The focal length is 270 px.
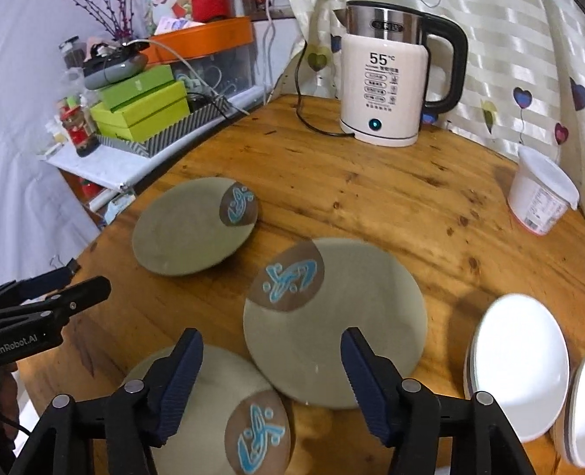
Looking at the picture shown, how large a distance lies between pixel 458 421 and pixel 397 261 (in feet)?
0.59

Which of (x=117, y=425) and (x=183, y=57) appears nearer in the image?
(x=117, y=425)

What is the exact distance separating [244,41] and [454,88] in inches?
19.39

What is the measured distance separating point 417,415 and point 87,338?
299 mm

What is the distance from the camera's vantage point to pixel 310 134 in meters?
0.43

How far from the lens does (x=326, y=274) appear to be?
0.771 ft

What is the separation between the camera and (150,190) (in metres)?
0.36

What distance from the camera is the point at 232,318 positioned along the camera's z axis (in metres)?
0.22

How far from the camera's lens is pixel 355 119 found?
400 mm

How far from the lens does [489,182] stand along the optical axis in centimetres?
34.7

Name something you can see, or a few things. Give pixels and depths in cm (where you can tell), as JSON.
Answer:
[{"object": "white kettle", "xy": [388, 85], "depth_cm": 32.9}, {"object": "white tub", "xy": [540, 198]}, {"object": "large bowl", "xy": [519, 363]}, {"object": "round wooden table", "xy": [379, 194], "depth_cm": 32.2}]

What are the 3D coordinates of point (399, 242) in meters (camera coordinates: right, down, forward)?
(0.114, 0.004, 0.270)

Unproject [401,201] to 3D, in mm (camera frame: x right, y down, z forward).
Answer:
(136, -47, 313)

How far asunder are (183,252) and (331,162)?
236mm

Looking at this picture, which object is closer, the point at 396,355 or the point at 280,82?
the point at 396,355

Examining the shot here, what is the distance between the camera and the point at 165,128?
1.552ft

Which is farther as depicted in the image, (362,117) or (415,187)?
(362,117)

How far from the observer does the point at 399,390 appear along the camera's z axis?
7.0cm
